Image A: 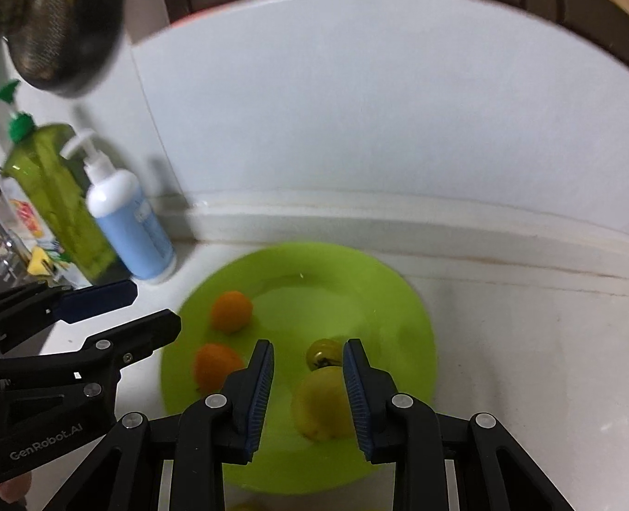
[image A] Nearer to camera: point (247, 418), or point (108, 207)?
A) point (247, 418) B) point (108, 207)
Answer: A) point (247, 418)
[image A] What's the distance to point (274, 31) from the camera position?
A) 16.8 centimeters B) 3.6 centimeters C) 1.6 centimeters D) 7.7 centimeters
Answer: A) 16.8 centimeters
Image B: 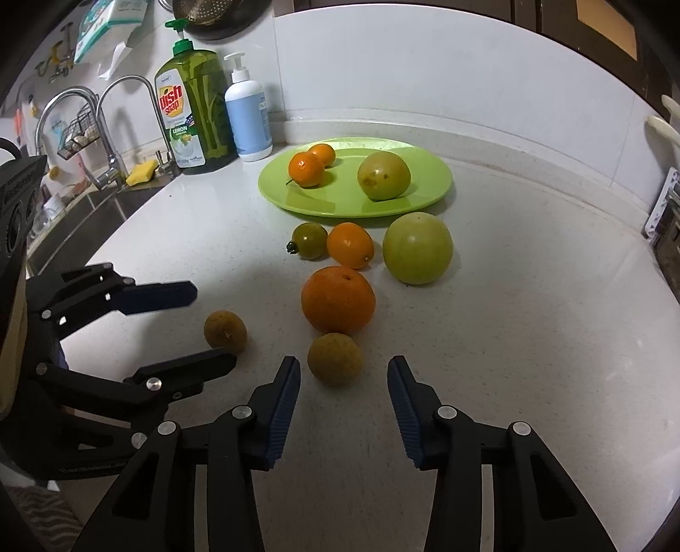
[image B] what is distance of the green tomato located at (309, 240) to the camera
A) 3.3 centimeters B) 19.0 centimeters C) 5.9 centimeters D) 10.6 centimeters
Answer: B) 19.0 centimeters
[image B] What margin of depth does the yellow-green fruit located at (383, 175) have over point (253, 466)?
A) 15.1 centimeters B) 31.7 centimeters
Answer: A) 15.1 centimeters
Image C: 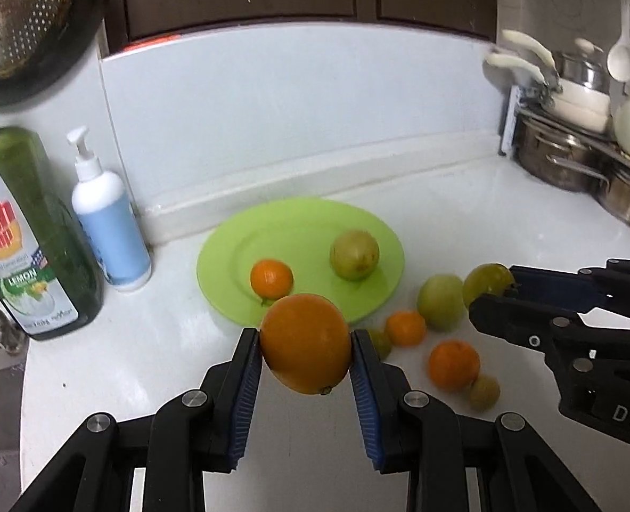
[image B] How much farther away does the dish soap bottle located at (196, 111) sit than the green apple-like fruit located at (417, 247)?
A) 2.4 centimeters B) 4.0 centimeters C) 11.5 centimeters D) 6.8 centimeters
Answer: C) 11.5 centimeters
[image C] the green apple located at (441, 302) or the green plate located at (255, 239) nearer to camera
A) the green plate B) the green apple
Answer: B) the green apple
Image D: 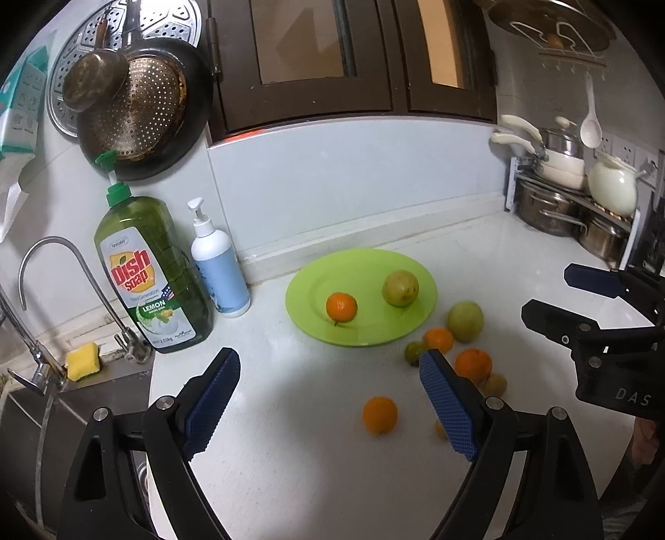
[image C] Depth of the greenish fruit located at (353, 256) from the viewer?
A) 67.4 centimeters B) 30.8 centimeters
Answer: B) 30.8 centimeters
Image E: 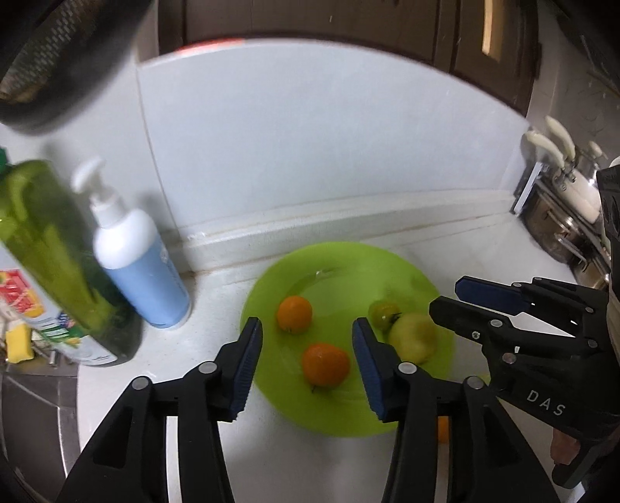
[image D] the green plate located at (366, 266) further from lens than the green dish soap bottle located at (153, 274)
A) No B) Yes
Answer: B) Yes
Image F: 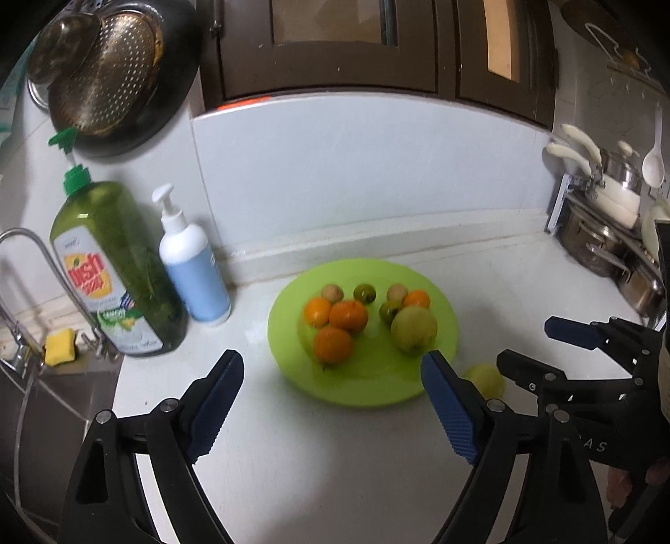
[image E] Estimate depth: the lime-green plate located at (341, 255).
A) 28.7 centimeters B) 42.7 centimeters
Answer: A) 28.7 centimeters
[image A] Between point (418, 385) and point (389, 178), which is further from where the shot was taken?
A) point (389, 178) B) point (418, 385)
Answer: A) point (389, 178)
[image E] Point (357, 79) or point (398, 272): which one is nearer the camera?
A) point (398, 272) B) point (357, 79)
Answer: B) point (357, 79)
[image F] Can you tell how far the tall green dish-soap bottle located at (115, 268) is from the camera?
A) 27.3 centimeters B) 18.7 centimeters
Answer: B) 18.7 centimeters
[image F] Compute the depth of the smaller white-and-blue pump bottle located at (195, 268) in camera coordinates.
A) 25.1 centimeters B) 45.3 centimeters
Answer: A) 25.1 centimeters
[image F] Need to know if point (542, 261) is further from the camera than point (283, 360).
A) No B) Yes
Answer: B) Yes
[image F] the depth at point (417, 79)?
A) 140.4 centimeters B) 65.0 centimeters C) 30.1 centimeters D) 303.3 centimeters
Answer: C) 30.1 centimeters
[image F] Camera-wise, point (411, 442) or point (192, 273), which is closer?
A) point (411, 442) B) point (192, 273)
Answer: A) point (411, 442)
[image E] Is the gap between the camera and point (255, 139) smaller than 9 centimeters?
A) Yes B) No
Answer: B) No
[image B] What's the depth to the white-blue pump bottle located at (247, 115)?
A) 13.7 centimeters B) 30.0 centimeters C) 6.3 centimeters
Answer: B) 30.0 centimeters
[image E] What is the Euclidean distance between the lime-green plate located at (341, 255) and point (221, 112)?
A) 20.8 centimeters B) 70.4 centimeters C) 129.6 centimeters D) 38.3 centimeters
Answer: A) 20.8 centimeters
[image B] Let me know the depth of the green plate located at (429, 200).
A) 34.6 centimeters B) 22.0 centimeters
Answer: B) 22.0 centimeters
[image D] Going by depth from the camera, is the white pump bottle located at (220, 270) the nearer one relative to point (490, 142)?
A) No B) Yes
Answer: B) Yes
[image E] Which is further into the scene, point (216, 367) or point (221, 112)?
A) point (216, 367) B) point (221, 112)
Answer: B) point (221, 112)
